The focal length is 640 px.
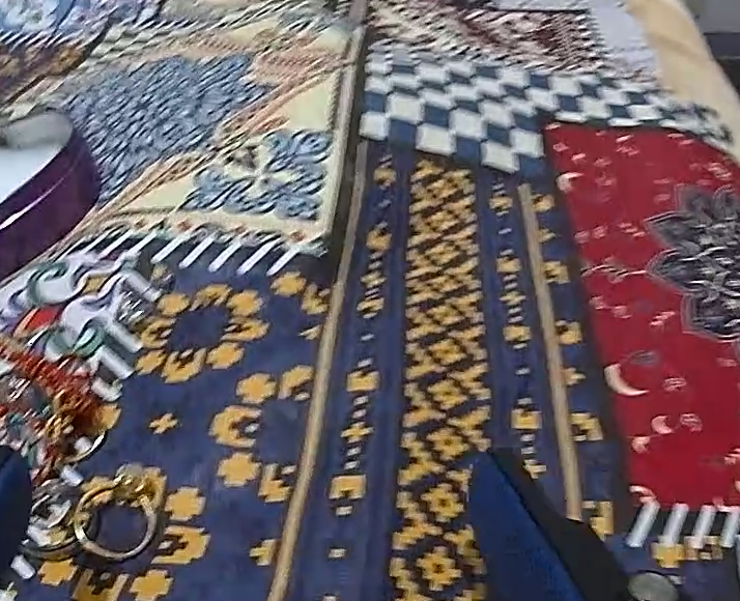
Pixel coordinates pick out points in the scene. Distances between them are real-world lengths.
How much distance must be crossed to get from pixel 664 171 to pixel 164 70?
0.913 ft

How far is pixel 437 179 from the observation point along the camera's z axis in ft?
0.85

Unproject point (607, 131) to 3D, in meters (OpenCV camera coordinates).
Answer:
(0.124, -0.084, 0.303)

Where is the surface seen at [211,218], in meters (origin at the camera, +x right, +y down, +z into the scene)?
(-0.056, -0.029, 0.221)

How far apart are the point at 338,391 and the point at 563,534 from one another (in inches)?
3.62

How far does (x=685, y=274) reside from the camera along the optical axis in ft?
0.75

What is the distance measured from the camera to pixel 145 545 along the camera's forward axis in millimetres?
135

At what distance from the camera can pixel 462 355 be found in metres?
0.19

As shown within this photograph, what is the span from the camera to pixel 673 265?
0.23 meters

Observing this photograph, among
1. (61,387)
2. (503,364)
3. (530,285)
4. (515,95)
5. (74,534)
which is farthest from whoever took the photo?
(515,95)

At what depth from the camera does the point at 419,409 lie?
171 mm

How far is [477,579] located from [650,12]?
0.58 m

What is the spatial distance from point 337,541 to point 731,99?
0.53 m

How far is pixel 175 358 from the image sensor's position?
0.595 ft

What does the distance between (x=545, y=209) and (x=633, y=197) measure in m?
0.05

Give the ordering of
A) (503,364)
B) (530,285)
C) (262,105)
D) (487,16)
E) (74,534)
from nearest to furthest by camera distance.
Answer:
(74,534) → (503,364) → (530,285) → (262,105) → (487,16)

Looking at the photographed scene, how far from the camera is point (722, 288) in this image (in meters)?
0.22

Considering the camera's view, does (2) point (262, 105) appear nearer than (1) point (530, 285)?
No

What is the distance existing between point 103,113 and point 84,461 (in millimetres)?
223

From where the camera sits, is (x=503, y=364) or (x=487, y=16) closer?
(x=503, y=364)

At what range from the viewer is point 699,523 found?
15.3 centimetres

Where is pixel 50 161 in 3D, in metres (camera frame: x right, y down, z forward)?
(-0.145, -0.065, 0.264)

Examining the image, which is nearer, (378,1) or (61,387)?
(61,387)
